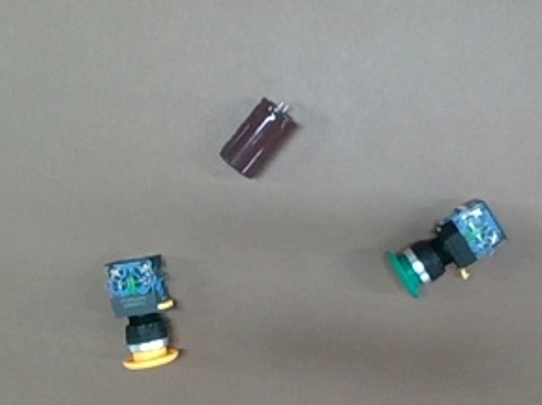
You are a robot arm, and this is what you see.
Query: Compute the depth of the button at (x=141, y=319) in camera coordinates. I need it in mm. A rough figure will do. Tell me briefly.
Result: From the lens, the button at (x=141, y=319) is about 530 mm away.
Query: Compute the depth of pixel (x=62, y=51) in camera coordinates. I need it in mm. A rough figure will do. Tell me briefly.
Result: From the lens, pixel (x=62, y=51) is about 544 mm away.
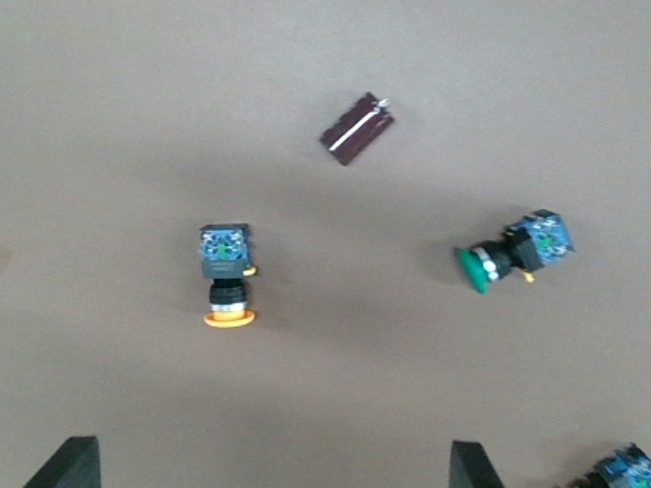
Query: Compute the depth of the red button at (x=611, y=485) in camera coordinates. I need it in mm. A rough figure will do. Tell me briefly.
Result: From the lens, the red button at (x=611, y=485) is about 485 mm away.
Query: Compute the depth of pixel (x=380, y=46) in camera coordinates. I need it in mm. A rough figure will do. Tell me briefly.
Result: From the lens, pixel (x=380, y=46) is about 444 mm away.
